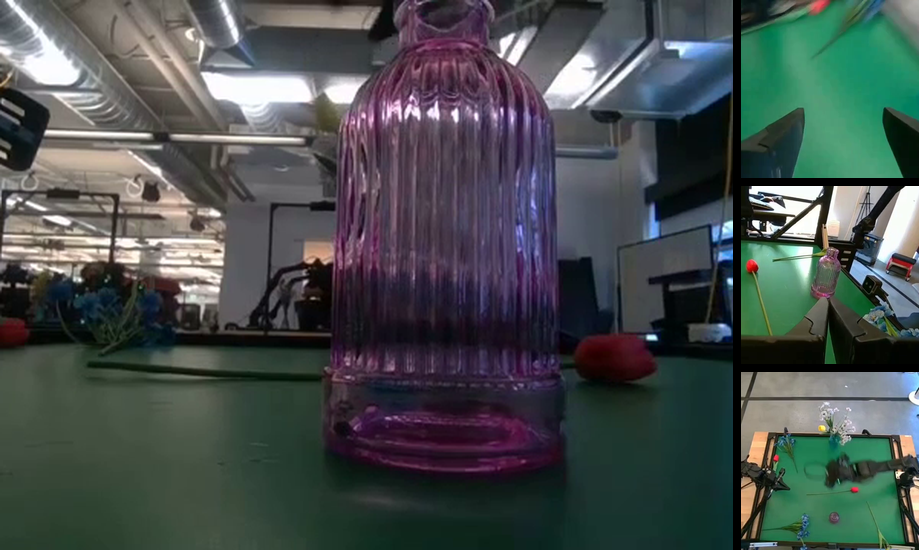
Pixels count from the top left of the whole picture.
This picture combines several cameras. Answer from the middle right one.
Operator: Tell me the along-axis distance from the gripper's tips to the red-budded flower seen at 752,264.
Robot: About 13.8 inches
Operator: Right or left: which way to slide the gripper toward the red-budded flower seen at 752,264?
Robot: Left
